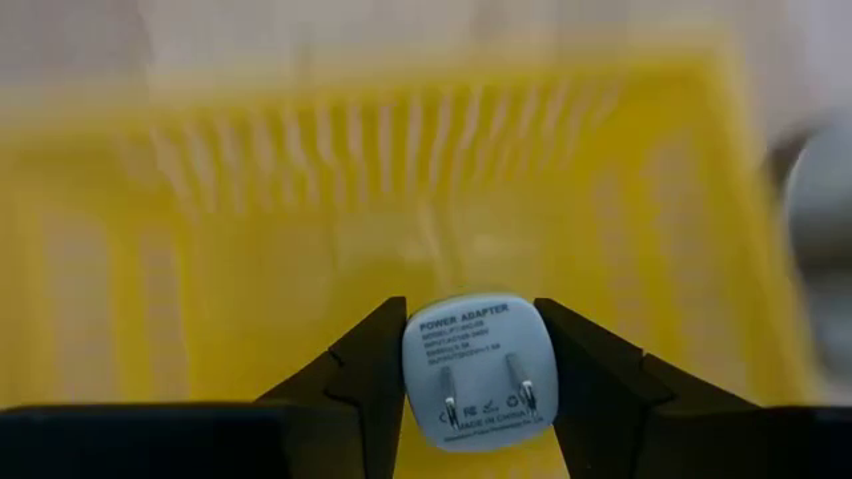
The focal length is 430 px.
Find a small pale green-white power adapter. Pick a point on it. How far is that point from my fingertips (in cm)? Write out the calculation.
Where the fingertips would meet: at (471, 314), depth ≈ 10.9 cm
Small pale green-white power adapter: at (478, 373), depth ≈ 7.8 cm
Ahead = object depth - fingertip depth = 7.8 - 10.9 = -3.1 cm
Right of the fingertips ≈ -0.2 cm
Down from the fingertips ≈ 0.5 cm
Straight-line distance = √(ahead² + right² + down²) = √((-3.1)² + (-0.2)² + 0.5²) = 3.1 cm
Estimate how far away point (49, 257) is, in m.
0.12
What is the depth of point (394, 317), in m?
0.09
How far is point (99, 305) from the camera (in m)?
0.12
